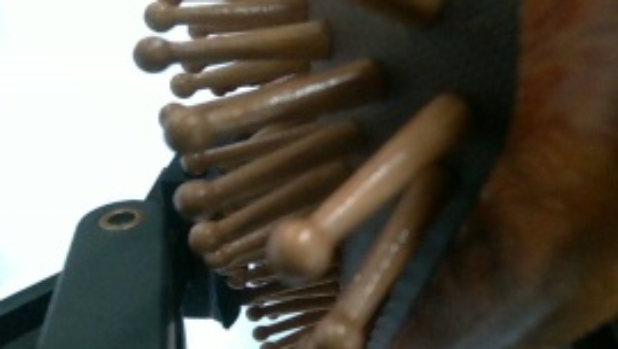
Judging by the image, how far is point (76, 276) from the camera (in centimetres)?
7.1

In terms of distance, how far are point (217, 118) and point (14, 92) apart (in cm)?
25.8

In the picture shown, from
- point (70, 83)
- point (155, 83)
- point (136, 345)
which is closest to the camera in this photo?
point (136, 345)

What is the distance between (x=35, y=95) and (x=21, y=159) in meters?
0.046

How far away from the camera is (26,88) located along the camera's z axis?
11.02 inches

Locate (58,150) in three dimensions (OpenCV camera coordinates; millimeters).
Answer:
(-132, -13, 266)

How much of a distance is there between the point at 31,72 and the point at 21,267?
0.123 meters

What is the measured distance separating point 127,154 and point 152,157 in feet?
0.047

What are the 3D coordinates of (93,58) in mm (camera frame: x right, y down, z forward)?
(-136, -73, 317)

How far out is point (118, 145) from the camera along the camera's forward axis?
28.7 centimetres

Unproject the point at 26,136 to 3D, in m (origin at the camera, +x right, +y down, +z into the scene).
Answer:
(-0.147, -0.020, 0.262)

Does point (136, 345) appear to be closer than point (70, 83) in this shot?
Yes

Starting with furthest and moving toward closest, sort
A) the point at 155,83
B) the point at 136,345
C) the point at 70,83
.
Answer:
the point at 155,83 → the point at 70,83 → the point at 136,345

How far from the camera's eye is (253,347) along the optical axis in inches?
9.99

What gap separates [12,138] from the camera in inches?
10.12

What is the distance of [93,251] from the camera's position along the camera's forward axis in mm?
76

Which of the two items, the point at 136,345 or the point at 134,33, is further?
the point at 134,33

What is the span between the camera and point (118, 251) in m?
0.076

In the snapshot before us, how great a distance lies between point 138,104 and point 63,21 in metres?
0.075

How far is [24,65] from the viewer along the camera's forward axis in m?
0.288

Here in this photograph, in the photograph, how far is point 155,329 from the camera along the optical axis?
0.202ft

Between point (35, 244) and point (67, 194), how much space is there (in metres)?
0.033
